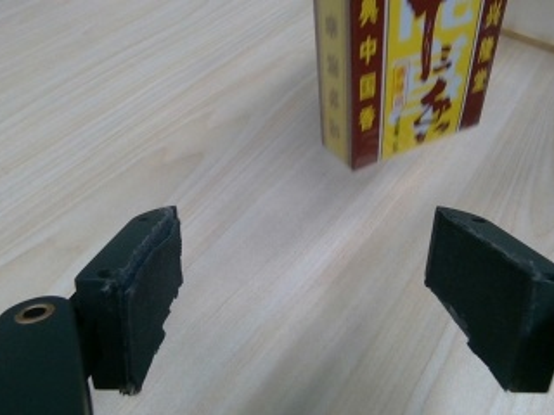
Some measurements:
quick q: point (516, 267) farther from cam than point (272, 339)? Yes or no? No
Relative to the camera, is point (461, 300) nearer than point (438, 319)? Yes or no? Yes
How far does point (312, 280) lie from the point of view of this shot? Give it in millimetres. 168
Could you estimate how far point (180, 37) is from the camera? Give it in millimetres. 300
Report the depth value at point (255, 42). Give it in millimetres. 290
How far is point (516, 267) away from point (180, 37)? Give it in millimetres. 300
